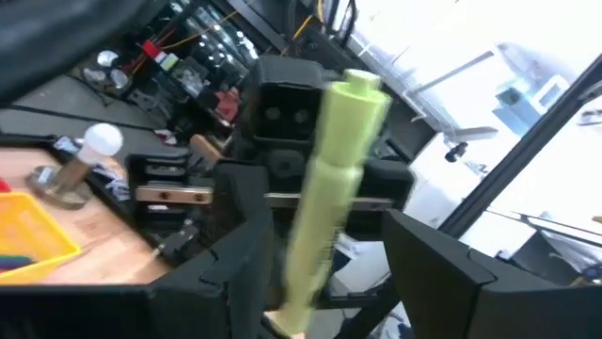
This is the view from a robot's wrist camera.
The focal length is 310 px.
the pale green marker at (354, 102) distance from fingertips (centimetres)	4.5
